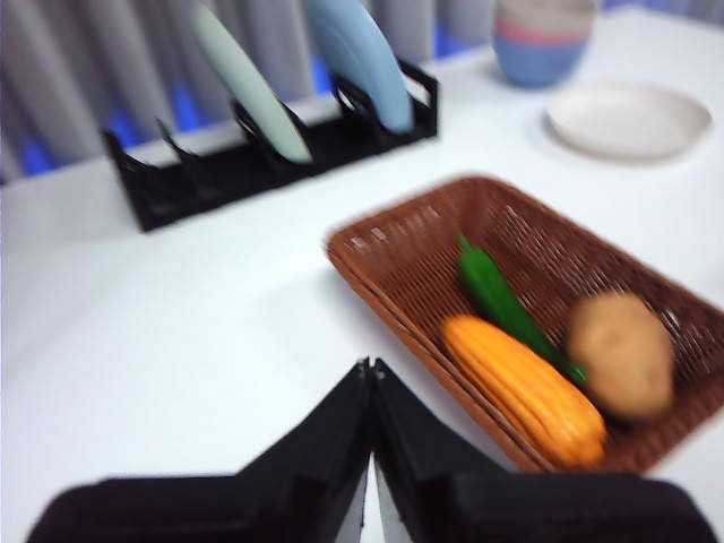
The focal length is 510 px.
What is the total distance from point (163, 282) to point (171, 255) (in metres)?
0.044

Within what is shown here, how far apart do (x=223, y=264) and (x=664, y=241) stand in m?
0.446

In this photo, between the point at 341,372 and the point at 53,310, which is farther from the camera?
the point at 53,310

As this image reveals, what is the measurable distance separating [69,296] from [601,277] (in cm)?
49.4

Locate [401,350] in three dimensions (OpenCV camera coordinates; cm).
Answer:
(2.6, 6.6, 43.5)

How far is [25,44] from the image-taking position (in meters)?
0.626

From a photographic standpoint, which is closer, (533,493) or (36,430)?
(533,493)

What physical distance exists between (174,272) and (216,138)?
0.303m

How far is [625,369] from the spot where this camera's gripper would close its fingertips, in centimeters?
25.3

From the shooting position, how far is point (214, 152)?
26.51 inches

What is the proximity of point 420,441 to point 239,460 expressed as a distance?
0.315 meters

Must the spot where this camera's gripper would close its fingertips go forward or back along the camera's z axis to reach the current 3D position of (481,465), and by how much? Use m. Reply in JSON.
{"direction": "back", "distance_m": 0.052}

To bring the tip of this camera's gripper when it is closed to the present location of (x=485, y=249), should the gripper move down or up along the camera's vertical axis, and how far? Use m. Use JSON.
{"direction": "up", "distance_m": 0.050}

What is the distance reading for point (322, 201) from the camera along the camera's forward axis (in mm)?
609

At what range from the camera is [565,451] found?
301mm

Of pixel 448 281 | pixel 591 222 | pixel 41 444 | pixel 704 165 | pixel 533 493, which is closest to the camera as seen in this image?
pixel 533 493

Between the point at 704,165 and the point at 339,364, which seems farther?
the point at 704,165

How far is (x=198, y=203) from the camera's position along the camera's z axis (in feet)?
1.954

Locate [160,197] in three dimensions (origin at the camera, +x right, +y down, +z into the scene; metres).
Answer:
(-0.245, -0.087, 0.599)

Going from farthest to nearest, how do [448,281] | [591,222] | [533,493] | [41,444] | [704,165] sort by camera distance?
[704,165], [591,222], [448,281], [41,444], [533,493]

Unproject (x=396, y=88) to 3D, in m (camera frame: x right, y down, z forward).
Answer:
(0.030, -0.215, 0.601)

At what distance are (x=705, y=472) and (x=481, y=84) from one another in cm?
66.2

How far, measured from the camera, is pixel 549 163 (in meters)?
0.641

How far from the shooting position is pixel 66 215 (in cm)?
62.3

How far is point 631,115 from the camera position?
2.320 feet

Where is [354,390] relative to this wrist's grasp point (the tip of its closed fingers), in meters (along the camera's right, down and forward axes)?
(-0.003, -0.002, -0.024)

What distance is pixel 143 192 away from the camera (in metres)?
0.577
